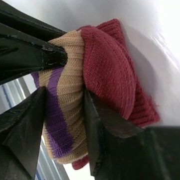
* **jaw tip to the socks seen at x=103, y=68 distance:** 3.9 centimeters
